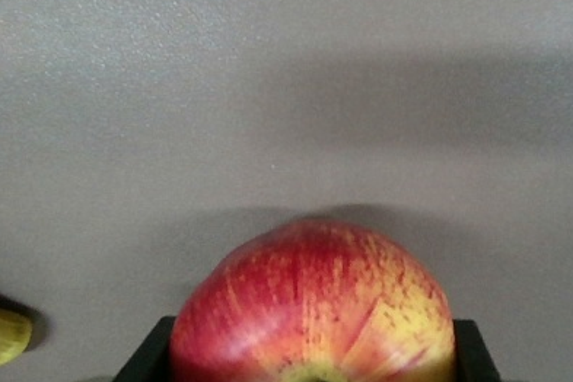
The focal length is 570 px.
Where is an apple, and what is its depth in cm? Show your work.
Position in the image: (314, 341)
Edges: (171, 355), (454, 355)
Size in pixels = 454 - 171 = 283 px
Physical size ≈ 6.6 cm
Depth = focal length * physical size / size in pixels = 570 * 6.6 / 283 = 13.3 cm
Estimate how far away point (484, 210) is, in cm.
18.4
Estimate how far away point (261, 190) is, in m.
0.182
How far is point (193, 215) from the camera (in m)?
0.182
